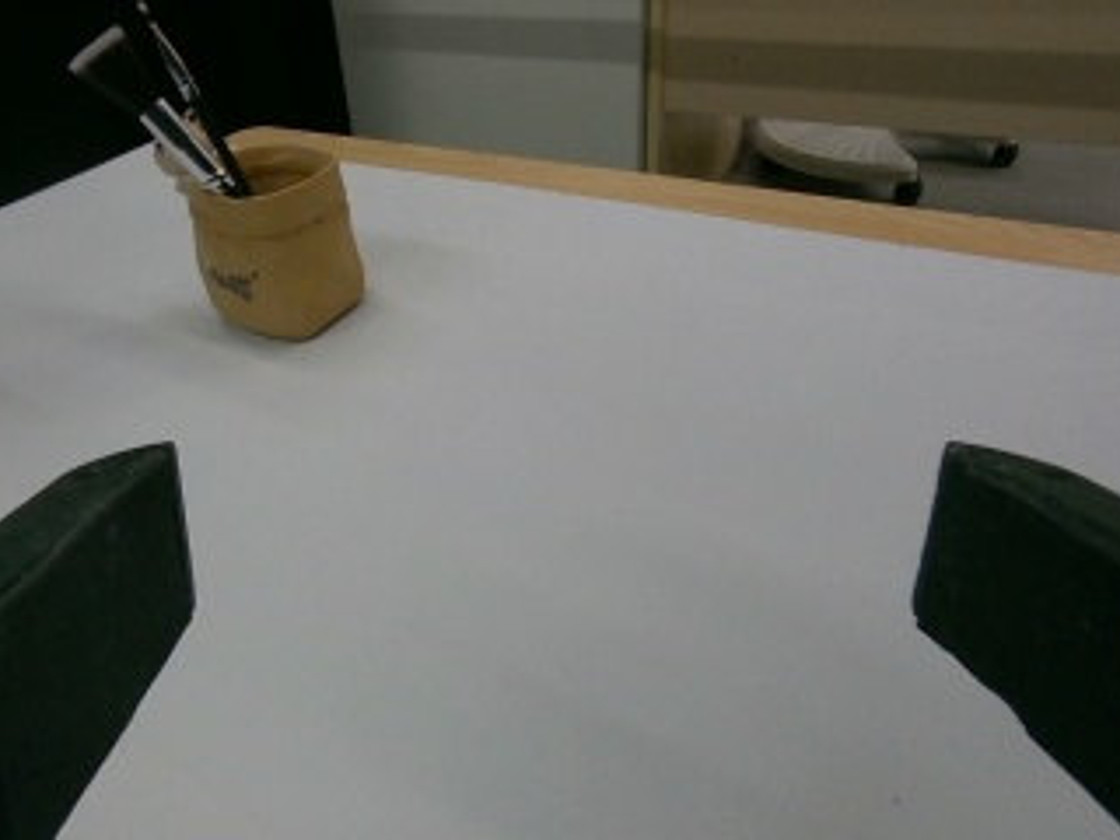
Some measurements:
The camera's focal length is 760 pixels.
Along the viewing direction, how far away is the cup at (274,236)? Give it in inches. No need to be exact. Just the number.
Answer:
14
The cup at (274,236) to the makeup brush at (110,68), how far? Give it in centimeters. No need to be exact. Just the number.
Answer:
9
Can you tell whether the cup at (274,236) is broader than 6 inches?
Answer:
no
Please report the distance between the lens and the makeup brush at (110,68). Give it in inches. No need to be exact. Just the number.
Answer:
12
